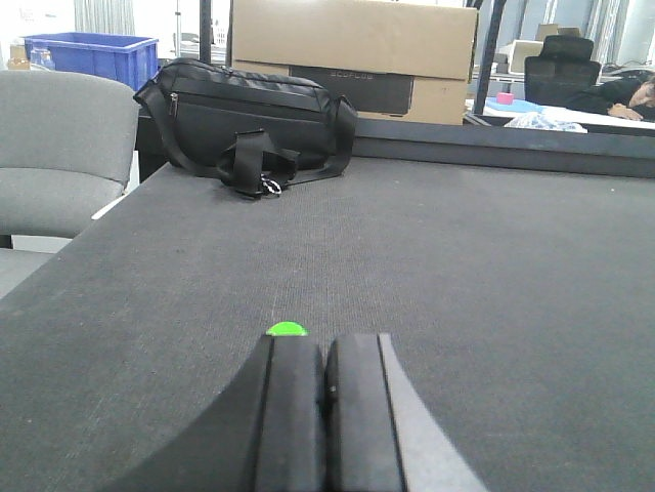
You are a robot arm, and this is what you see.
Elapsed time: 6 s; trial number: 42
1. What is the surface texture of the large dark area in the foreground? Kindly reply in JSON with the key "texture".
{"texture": "finely speckled"}
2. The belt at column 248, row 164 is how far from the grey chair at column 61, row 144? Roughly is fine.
~0.73 m
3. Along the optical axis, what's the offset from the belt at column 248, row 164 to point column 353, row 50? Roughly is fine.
~0.24 m
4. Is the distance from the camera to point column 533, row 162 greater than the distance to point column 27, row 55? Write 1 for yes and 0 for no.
0
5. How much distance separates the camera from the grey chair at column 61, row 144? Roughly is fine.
~1.22 m
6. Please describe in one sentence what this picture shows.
A dark gripper extends over a dark grey surface bearing a small bright green spot, with a black strapped bag, a cardboard box, a grey chair and a blue bin beyond it, and part of a person at a white table in the background.
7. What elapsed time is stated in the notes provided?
The stated elapsed time is 6 seconds.
